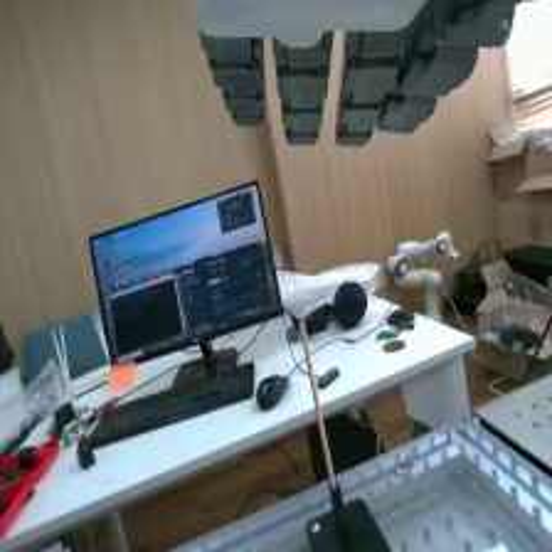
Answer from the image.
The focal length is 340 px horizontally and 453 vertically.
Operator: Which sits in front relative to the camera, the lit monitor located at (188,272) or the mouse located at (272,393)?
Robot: mouse
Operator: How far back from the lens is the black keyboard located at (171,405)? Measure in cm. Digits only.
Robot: 89.8
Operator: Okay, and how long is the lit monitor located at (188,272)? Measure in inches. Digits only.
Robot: 21.4
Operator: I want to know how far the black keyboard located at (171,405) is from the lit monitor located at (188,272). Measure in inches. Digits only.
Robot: 12.2
